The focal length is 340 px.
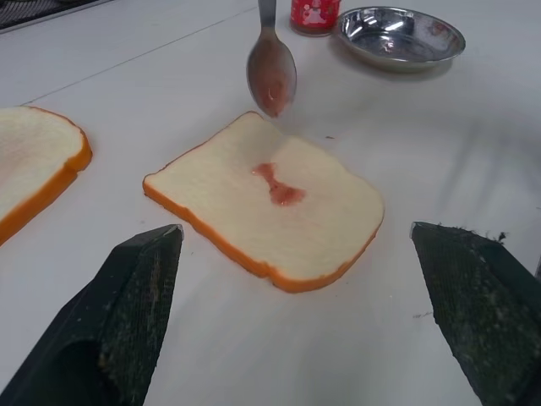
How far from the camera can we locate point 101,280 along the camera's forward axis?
0.066 metres

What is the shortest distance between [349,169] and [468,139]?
12.2 centimetres

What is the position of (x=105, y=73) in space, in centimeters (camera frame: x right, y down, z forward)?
(-17.4, -14.1, 34.9)

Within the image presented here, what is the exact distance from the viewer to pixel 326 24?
1.324 feet

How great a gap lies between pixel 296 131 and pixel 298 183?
0.219ft

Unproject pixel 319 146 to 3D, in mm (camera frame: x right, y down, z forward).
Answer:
(41, -49, 276)

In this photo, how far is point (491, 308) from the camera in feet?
0.217

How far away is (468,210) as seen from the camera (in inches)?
9.46

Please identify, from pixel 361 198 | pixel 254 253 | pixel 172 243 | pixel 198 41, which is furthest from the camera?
pixel 198 41

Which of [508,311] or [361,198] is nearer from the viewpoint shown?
[508,311]

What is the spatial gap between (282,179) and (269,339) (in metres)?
0.113

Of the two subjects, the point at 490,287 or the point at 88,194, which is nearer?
the point at 490,287

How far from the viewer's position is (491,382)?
0.217ft

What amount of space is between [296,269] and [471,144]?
0.677 ft

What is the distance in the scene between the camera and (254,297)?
0.193 m

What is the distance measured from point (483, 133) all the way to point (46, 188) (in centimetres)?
35.8

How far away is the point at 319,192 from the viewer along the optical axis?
237mm

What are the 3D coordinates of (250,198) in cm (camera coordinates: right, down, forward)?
(-1.4, -0.6, 23.3)

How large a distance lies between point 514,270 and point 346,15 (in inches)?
16.62

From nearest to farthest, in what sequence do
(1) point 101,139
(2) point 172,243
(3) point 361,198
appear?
(2) point 172,243 → (3) point 361,198 → (1) point 101,139

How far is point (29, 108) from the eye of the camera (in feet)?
0.918

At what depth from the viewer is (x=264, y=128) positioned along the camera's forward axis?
0.284 m

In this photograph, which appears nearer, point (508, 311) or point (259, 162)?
point (508, 311)
